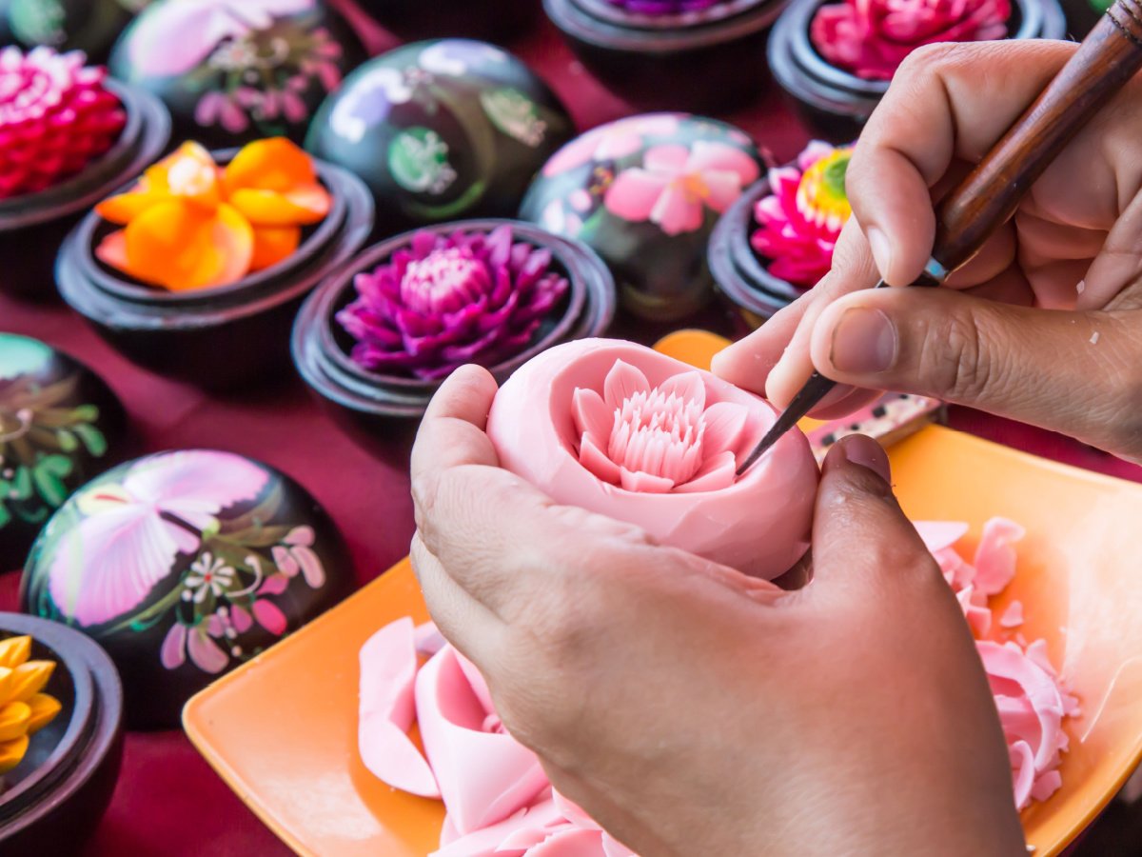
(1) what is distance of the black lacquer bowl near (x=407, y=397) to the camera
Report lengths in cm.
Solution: 45.8
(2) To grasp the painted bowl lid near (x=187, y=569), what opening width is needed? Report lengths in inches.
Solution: 3.1
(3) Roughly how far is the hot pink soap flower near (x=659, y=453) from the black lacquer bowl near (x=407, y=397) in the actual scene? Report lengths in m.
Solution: 0.115
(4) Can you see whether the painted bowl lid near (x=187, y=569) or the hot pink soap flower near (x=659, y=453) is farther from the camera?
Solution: painted bowl lid
